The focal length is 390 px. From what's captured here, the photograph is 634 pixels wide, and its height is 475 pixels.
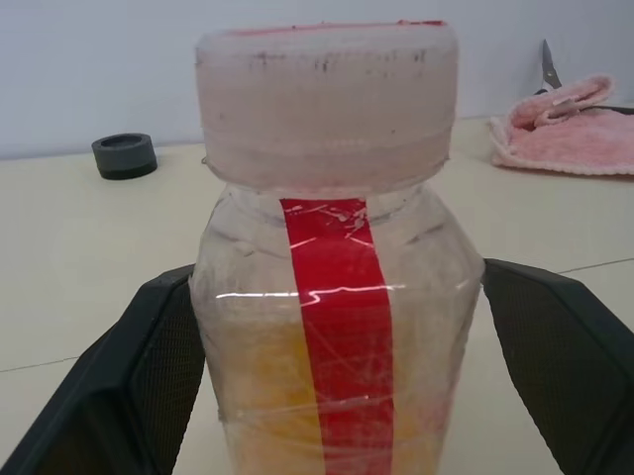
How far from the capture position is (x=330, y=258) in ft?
0.216

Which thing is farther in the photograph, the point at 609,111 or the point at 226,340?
the point at 609,111

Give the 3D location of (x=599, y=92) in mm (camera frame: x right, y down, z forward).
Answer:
(338, -179, 469)

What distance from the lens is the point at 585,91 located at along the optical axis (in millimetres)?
478

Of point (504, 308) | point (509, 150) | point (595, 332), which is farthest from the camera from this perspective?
point (509, 150)

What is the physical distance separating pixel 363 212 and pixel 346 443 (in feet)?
0.144

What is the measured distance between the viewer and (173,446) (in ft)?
0.221

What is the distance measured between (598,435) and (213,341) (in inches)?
2.52

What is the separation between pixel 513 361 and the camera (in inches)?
3.21

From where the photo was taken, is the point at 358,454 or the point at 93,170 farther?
the point at 93,170

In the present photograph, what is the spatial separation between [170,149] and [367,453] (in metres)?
0.498

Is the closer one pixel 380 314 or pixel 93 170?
pixel 380 314

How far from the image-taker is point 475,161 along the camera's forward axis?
45.6 cm

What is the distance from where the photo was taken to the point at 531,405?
7.5cm

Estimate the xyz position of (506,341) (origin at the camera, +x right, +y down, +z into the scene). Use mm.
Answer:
(40, 22, 84)

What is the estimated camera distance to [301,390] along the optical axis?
7.0cm

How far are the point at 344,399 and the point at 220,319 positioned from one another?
0.087ft

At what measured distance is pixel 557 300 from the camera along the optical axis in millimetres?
69

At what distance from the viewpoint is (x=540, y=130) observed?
46.8cm

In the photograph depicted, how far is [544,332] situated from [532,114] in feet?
1.703

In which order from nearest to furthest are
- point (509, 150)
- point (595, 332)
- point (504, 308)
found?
point (595, 332) < point (504, 308) < point (509, 150)

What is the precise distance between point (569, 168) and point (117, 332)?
458 mm

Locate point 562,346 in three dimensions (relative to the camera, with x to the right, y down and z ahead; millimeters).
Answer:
(42, 19, 68)
